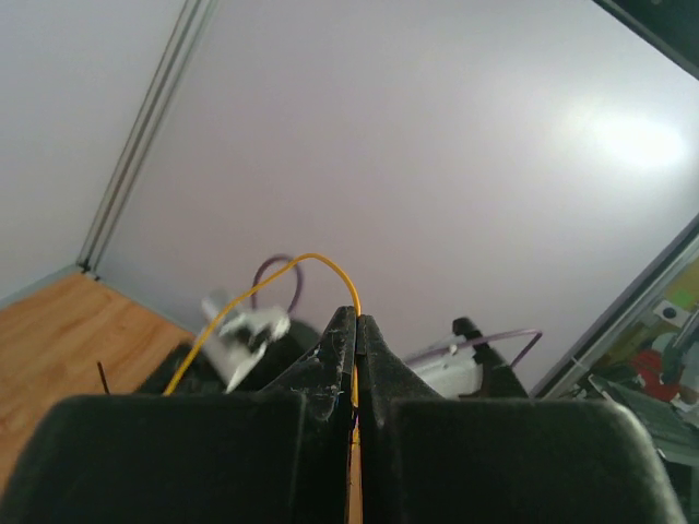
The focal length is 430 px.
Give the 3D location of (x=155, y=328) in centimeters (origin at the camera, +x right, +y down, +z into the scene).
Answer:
(-40.1, 12.4, 84.7)

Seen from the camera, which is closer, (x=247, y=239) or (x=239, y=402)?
(x=239, y=402)

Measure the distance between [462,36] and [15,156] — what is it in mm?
719

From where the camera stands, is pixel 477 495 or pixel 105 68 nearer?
pixel 477 495

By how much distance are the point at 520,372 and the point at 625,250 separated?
1.112 feet

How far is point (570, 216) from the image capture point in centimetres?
83.8

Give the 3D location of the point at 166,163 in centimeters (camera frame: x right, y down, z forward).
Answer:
(-38.1, -20.6, 85.2)

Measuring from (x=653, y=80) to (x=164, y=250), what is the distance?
1003mm

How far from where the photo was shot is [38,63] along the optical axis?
520 mm

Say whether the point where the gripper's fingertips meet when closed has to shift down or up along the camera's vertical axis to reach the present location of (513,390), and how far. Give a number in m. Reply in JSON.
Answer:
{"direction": "down", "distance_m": 0.126}

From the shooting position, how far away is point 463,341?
0.551 meters

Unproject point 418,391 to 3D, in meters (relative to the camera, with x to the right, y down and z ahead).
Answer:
(0.012, 0.023, 0.079)

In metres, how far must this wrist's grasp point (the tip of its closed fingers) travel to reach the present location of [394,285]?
0.765

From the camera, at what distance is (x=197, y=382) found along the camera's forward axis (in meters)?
0.342

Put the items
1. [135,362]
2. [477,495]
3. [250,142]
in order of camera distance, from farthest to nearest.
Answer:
[250,142]
[135,362]
[477,495]

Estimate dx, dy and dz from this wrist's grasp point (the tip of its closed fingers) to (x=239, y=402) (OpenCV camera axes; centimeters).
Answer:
(-0.9, -0.8, -11.5)

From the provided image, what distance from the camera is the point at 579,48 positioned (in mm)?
742

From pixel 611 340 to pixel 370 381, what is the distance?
96.7 cm

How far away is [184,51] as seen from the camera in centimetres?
77.0

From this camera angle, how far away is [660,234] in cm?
84.1

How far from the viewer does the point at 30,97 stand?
536 mm

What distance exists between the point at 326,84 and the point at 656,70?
1.937ft

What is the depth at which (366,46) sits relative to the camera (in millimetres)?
761

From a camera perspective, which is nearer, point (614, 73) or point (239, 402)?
point (239, 402)

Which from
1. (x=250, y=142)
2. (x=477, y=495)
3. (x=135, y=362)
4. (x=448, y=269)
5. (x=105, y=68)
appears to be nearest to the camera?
(x=477, y=495)

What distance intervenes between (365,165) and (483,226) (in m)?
0.265

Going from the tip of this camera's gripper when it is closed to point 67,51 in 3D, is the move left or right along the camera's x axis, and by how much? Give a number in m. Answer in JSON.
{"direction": "left", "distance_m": 0.376}
